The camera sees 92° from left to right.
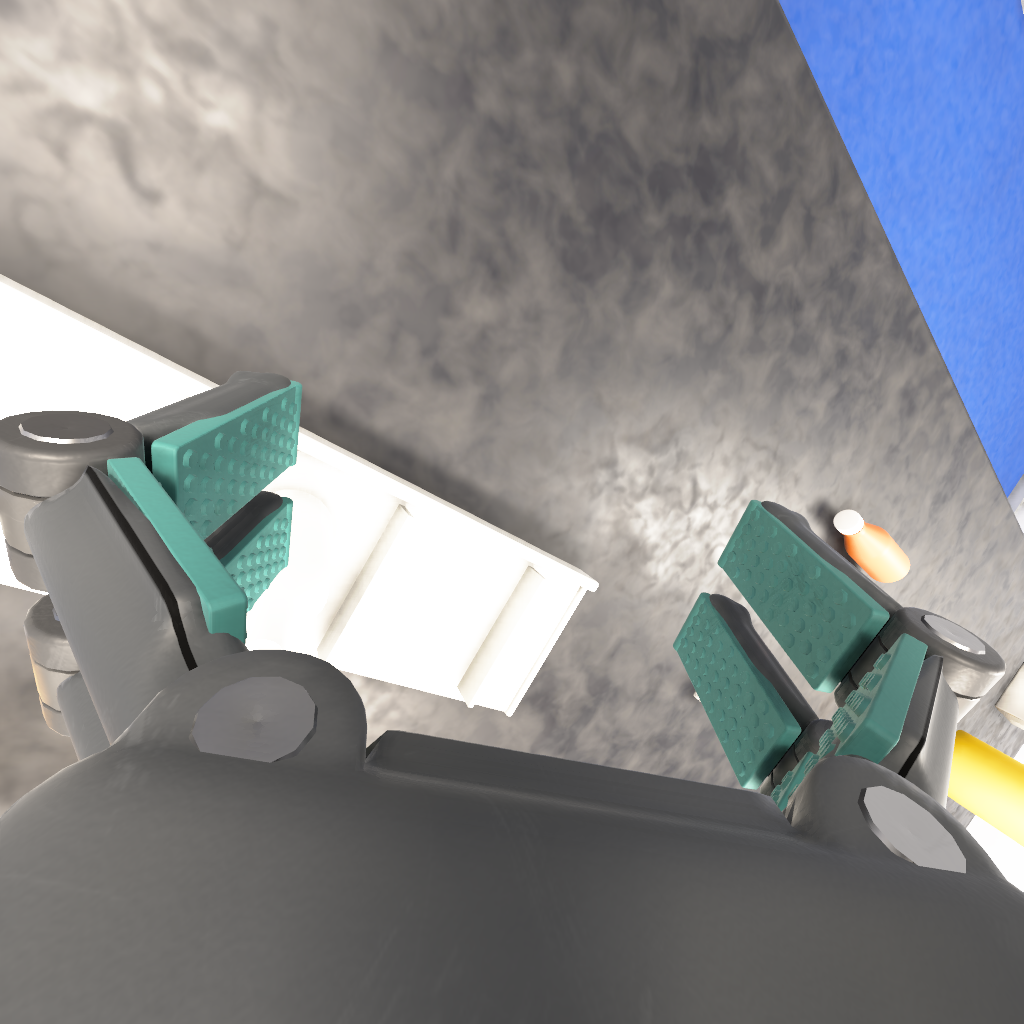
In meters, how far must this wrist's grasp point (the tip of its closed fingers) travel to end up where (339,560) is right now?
0.317

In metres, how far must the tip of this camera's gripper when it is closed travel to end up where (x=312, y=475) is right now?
0.296

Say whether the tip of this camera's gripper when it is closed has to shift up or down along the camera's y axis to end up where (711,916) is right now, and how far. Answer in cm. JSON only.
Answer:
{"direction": "down", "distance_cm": 2.0}

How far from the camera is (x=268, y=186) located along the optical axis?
1.086 ft

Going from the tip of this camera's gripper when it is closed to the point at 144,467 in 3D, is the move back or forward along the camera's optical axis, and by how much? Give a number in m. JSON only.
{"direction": "back", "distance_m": 0.065}

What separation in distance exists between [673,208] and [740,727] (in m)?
0.503

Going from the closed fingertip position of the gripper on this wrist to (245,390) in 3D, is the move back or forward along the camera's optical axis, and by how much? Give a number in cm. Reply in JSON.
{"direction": "back", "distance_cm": 3.4}

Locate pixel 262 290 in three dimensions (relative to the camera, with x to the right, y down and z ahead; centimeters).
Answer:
(-17.7, -15.7, 34.7)

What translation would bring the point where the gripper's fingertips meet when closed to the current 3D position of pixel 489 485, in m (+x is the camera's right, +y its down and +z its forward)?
(-0.022, -0.031, 0.344)

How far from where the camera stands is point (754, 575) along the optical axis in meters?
0.118

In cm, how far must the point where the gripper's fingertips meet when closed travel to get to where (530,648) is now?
42.6

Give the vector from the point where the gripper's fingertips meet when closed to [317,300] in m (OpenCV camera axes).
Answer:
(-0.145, -0.163, 0.235)

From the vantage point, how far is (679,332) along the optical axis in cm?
51.5

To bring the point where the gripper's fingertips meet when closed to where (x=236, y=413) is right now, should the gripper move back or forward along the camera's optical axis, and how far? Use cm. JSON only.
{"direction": "back", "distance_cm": 4.3}

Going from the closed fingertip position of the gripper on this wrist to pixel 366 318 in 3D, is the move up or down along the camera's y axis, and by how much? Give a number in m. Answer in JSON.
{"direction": "up", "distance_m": 0.156}

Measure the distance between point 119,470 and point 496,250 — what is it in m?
0.409

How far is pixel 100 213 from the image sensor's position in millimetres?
300

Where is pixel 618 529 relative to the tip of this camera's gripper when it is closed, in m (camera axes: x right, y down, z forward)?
(0.122, 0.015, 0.433)

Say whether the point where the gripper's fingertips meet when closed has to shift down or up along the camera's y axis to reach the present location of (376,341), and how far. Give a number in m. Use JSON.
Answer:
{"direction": "up", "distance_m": 0.141}

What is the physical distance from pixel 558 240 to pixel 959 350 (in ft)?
9.770
